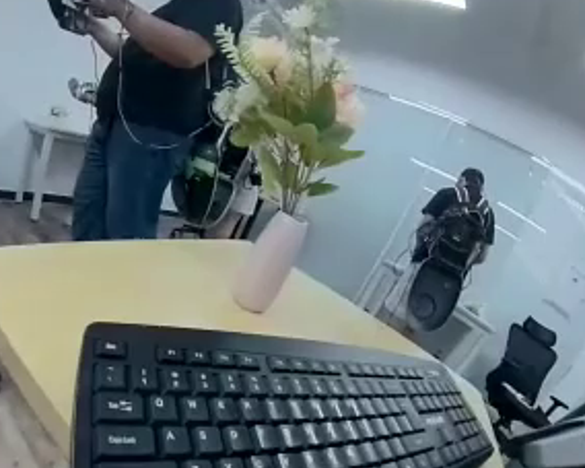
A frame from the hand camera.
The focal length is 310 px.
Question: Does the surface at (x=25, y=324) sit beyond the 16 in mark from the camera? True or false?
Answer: false

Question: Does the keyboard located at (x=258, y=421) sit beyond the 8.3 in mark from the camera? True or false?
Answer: false

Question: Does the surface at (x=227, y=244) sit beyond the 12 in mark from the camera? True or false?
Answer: true

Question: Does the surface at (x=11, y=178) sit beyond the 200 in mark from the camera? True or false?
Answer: false

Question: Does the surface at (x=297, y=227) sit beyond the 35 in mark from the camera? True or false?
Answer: false

